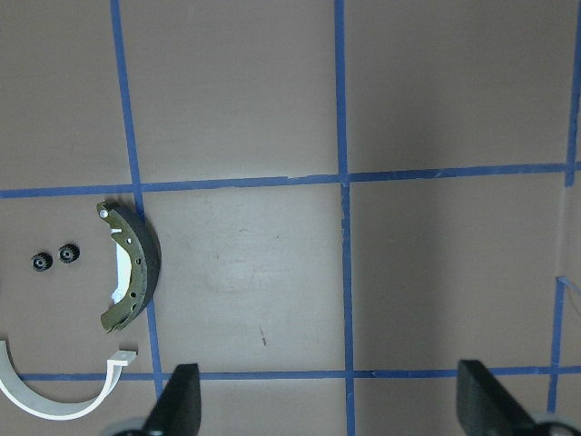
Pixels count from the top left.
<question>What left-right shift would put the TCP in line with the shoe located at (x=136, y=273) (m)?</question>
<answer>left by 0.196 m</answer>
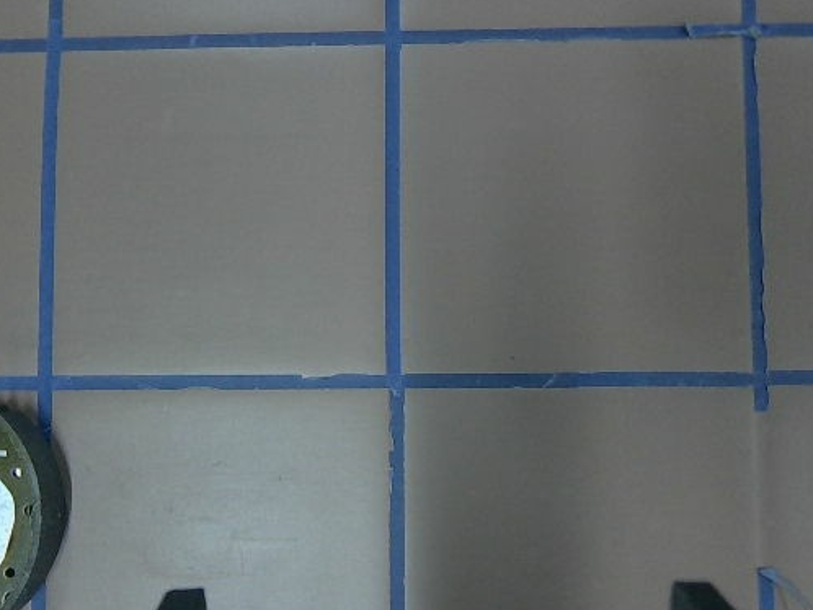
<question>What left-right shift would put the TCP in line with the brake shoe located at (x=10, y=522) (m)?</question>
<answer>left by 0.255 m</answer>
